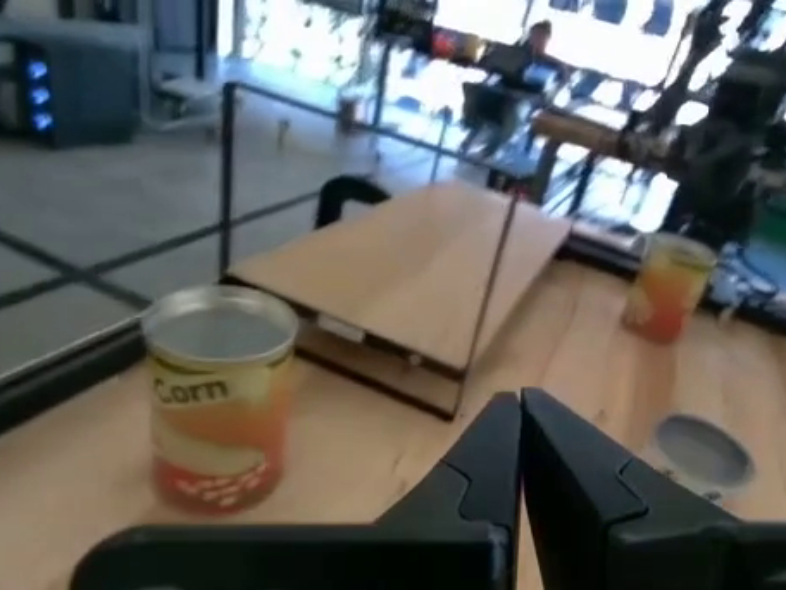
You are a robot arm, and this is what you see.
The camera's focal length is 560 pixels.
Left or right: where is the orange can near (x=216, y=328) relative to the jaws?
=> left
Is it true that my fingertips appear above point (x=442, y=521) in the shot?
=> yes
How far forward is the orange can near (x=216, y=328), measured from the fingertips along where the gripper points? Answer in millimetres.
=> 158
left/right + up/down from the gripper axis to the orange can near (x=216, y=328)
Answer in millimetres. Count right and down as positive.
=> [-133, 44]
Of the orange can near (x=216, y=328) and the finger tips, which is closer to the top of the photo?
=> the orange can near (x=216, y=328)
